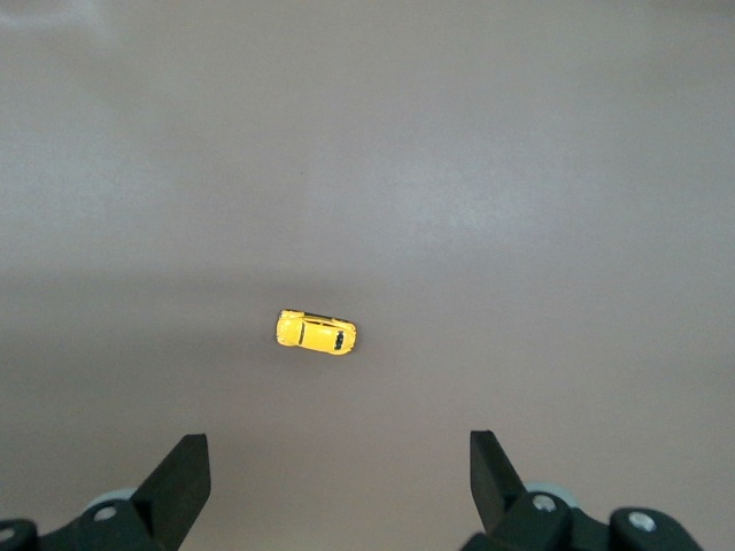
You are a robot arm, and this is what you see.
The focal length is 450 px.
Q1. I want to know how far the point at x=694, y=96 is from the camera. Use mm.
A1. 572

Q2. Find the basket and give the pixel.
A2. No basket in view

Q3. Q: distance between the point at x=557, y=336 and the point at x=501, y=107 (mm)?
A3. 317

